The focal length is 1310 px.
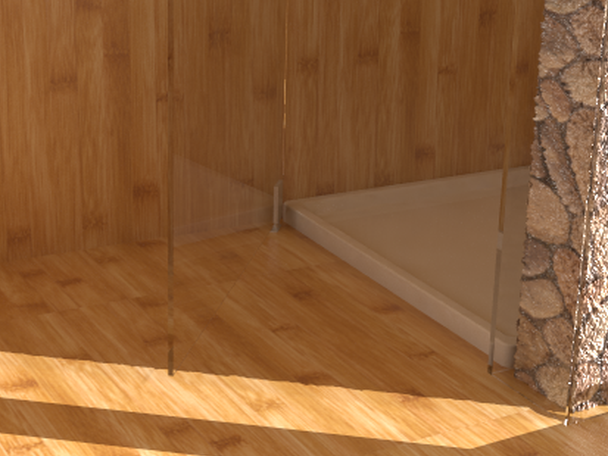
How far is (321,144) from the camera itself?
137 inches

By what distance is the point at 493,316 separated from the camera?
260 cm

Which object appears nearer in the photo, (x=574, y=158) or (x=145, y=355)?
(x=574, y=158)

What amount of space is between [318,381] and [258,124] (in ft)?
2.42

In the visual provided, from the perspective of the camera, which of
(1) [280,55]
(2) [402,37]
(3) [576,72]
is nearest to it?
(3) [576,72]

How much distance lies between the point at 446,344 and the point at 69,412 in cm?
80

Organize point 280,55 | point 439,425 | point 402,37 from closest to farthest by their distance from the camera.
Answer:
1. point 439,425
2. point 280,55
3. point 402,37

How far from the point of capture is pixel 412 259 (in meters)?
3.19

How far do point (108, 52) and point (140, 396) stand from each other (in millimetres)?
954

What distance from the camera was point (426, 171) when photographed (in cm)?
368

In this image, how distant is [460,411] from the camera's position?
8.17 ft

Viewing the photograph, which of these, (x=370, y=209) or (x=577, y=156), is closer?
(x=577, y=156)

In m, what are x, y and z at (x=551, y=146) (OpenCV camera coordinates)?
(0.45, -0.15, 2.36)

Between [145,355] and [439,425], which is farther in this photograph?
[145,355]

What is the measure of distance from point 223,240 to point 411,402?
23.0 inches

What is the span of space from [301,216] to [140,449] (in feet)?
3.81

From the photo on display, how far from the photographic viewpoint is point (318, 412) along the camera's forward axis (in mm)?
2474

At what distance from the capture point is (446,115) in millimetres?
3652

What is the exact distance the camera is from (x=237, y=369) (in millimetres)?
2638

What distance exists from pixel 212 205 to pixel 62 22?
643 mm

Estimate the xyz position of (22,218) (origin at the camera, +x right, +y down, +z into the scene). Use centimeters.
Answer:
(-66, -2, 314)

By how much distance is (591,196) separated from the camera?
2291 millimetres

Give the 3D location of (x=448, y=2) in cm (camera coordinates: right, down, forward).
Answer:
(39, -62, 353)
